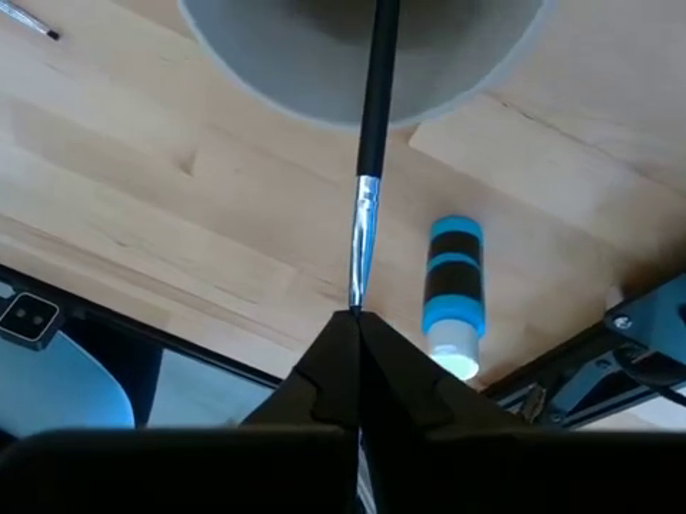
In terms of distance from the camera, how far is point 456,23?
0.115m

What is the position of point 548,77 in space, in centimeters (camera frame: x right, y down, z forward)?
(9.7, -8.5, 22.5)

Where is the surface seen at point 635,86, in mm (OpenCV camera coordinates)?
(135, -79, 221)

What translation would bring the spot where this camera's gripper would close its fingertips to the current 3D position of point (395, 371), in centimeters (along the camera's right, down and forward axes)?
(0.5, 0.1, -3.4)

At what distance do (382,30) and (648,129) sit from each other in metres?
0.189

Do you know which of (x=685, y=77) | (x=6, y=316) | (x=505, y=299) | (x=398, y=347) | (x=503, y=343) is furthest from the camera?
(x=6, y=316)

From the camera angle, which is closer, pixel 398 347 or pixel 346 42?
pixel 398 347

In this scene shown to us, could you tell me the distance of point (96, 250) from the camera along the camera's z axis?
1.303 ft

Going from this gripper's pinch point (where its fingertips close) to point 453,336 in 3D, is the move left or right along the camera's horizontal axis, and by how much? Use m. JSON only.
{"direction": "right", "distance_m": 0.052}

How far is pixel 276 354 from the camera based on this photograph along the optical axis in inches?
18.47

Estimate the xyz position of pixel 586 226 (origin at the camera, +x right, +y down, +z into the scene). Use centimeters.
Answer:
(14.5, -1.8, 28.4)

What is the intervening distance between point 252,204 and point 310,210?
0.139ft

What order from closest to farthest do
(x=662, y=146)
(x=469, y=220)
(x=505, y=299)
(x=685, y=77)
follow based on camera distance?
(x=685, y=77)
(x=662, y=146)
(x=469, y=220)
(x=505, y=299)

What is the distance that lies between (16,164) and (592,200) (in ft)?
1.306

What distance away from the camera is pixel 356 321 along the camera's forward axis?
0.098 meters

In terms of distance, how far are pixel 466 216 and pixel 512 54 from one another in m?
0.198

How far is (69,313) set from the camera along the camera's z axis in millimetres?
469

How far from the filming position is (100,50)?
0.255 metres

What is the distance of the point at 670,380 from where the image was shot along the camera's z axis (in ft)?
1.014

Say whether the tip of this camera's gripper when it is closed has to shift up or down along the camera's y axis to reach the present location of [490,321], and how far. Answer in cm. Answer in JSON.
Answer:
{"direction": "down", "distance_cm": 3.2}

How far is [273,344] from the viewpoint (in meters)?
0.455

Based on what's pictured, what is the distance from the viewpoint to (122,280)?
1.398ft

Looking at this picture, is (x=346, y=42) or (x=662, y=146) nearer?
(x=346, y=42)

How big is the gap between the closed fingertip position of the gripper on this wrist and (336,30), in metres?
0.093

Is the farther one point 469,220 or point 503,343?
point 503,343

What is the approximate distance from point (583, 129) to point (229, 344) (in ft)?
1.208

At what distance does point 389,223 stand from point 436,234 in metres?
0.033
